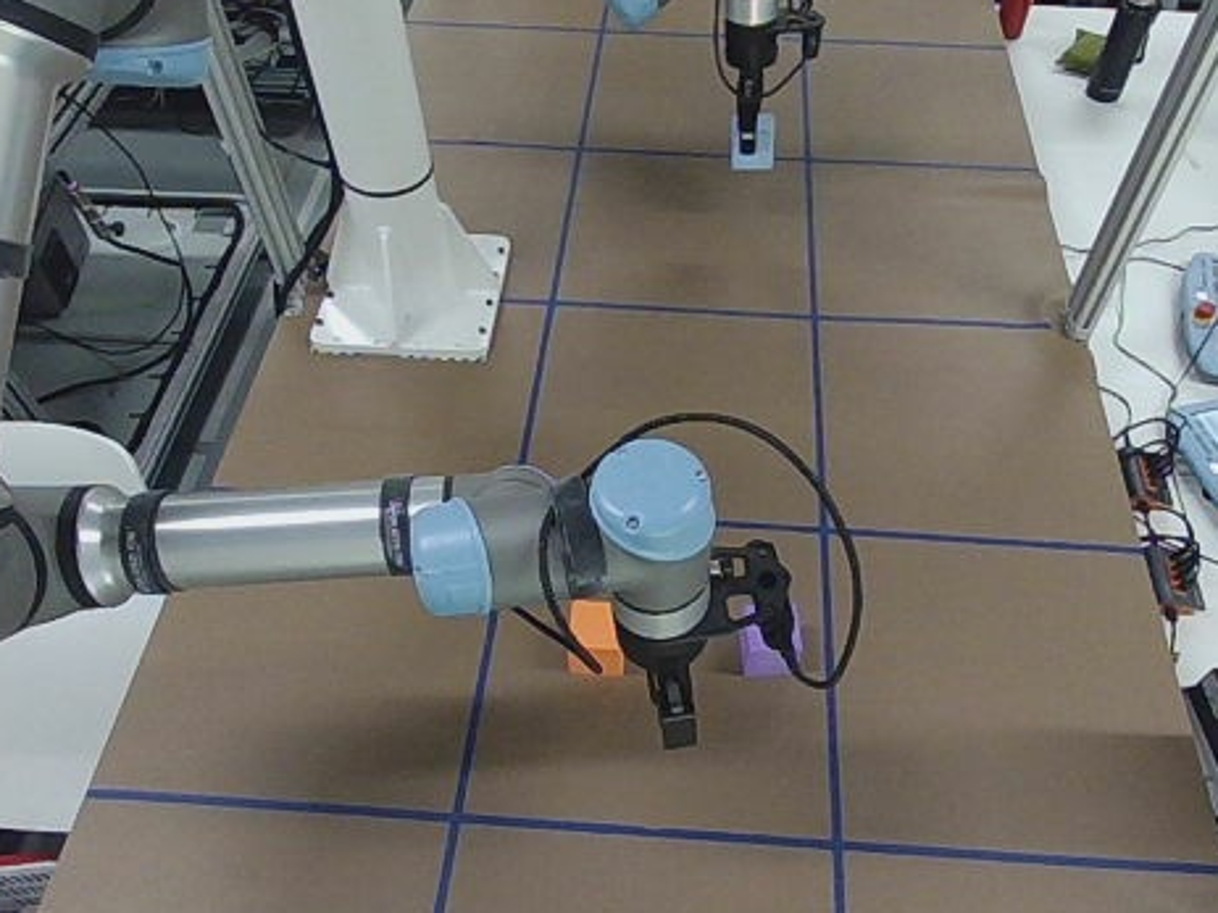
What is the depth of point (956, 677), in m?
1.114
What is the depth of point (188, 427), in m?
2.386
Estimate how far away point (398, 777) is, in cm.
104.2
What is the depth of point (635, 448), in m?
0.609
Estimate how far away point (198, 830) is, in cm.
100.9
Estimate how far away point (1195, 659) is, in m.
1.240
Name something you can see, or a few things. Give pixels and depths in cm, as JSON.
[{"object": "green cloth", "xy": [1087, 46], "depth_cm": 203.2}, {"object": "white chair", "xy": [17, 735], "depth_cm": 148.2}, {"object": "black water bottle", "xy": [1119, 53], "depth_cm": 192.8}, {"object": "purple foam block", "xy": [764, 664], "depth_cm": 110.0}]
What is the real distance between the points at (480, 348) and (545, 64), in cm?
78.6
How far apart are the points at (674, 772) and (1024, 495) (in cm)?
59.7
